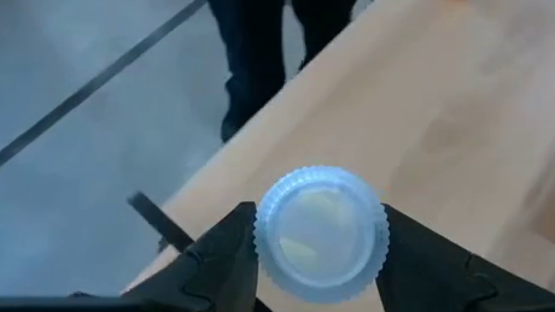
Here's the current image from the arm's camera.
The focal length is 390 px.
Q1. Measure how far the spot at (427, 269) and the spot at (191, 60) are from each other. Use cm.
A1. 175.6

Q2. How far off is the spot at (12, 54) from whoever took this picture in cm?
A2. 187.9

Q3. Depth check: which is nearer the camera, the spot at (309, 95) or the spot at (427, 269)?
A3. spot at (427, 269)

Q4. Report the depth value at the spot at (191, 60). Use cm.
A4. 172.3

